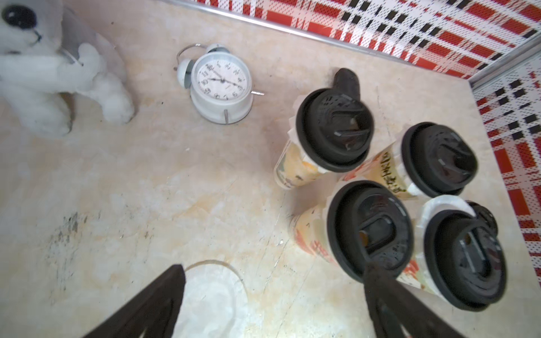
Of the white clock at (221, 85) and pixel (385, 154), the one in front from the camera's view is pixel (385, 154).
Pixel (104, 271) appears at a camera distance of 0.259 metres.
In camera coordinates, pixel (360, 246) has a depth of 0.153 metres.
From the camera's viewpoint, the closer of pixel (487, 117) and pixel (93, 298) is pixel (93, 298).
